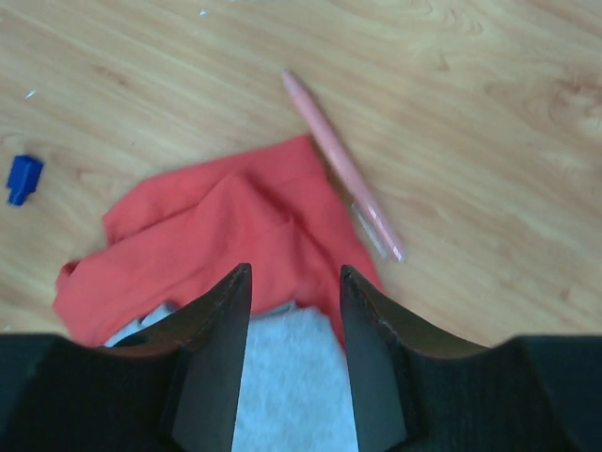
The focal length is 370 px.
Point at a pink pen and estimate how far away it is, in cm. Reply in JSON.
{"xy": [335, 153], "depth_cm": 22.7}
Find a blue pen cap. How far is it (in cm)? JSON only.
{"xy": [25, 169], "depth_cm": 23.7}
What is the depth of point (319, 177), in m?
0.222
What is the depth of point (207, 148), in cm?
23.7
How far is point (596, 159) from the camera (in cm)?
22.2
